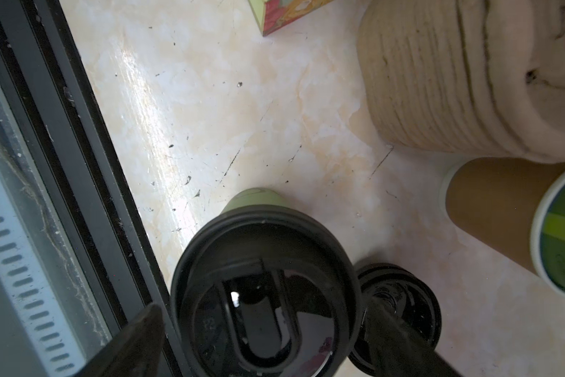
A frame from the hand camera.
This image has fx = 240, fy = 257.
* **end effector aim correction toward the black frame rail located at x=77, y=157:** 16.2 cm to the left, 1.0 cm up.
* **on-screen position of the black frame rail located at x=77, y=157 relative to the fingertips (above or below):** Above.
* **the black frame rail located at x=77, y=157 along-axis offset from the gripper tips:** 12.9 cm.
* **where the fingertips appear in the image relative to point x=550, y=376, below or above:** Above.
